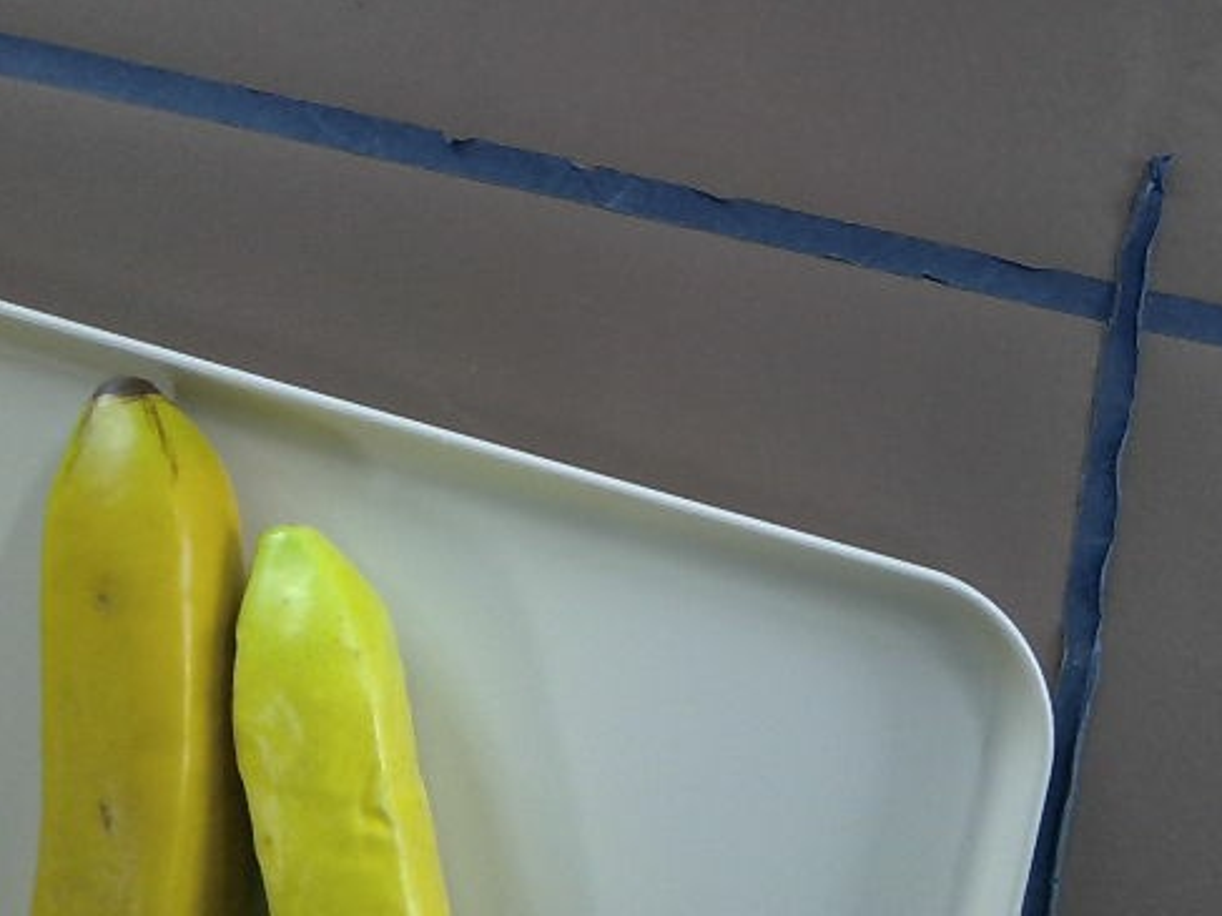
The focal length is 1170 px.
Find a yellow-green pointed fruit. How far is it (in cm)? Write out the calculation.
Position in the image: (342, 821)
Edge pixels: (238, 745), (410, 711)
Size in pixels = √((410 - 238)² + (745 - 711)²) = 175 px
Physical size ≈ 3.2 cm
Depth = focal length × physical size / size in pixels = 1170 × 3.2 / 175 = 21.4 cm
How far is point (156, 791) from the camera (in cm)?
21.3
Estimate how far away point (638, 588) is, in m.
0.258
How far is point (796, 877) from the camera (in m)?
0.249
